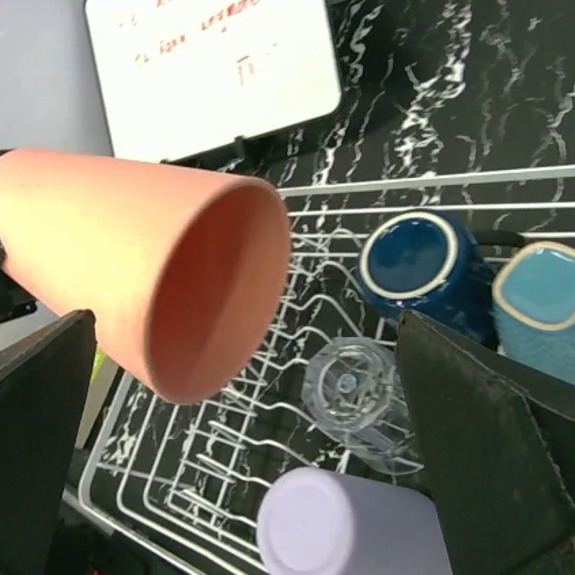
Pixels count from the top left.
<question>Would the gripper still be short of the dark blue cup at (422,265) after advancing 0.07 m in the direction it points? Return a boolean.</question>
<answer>True</answer>
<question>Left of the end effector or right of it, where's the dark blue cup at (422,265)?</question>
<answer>It's right for the dark blue cup at (422,265).</answer>
